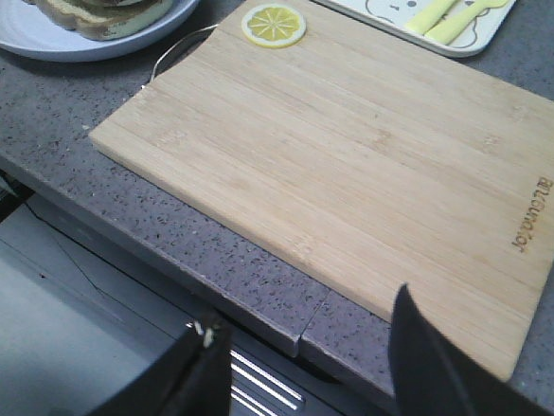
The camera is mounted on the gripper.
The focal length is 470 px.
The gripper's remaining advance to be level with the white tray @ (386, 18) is 16 in.
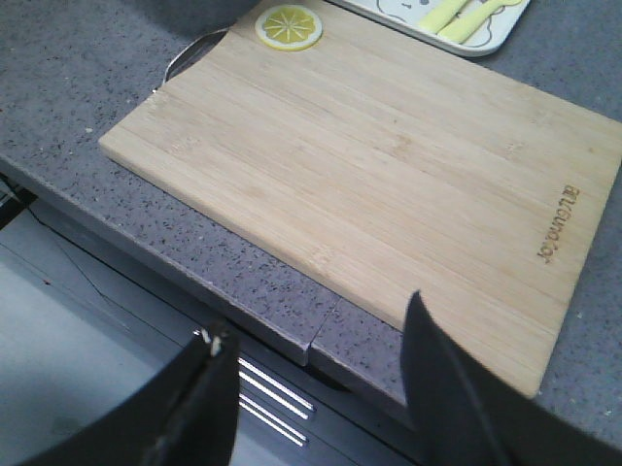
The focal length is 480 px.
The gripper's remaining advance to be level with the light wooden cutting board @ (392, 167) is 9 in.
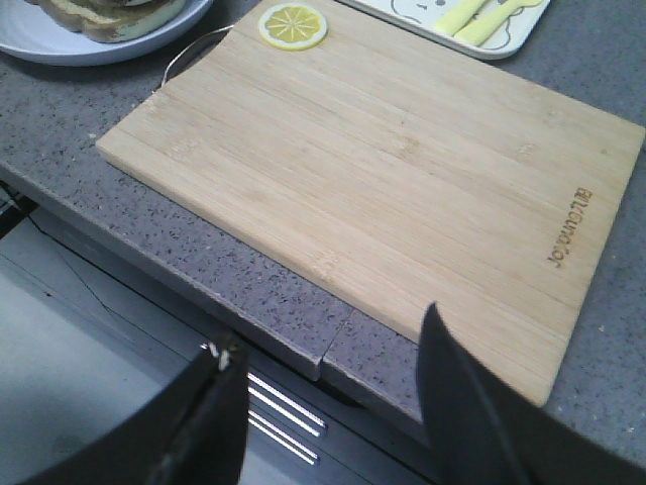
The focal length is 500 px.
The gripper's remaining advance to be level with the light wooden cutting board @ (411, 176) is 9 in.
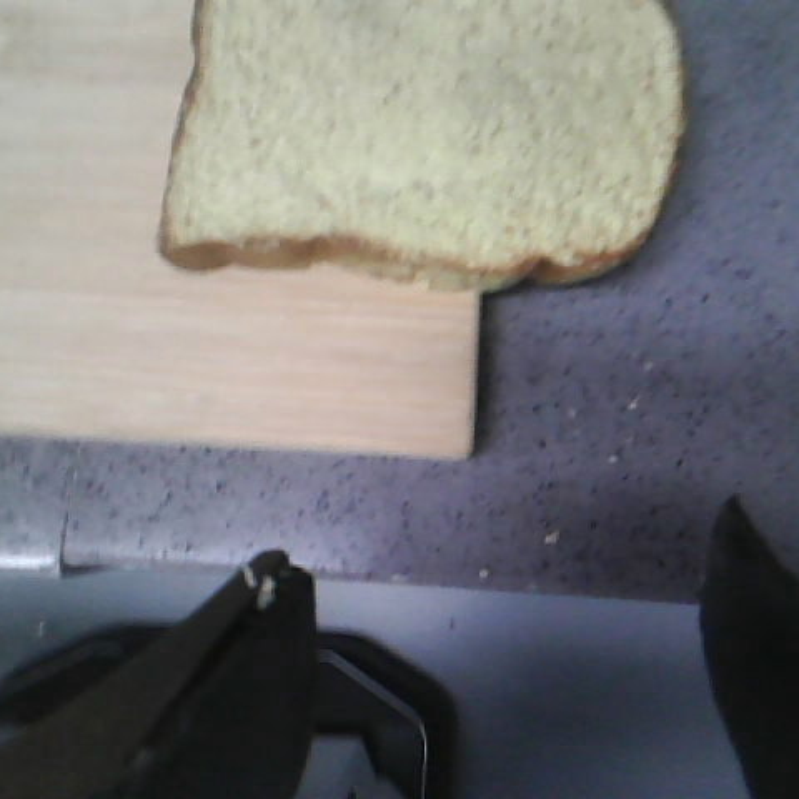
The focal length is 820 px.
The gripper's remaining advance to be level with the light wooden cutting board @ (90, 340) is 5 in.
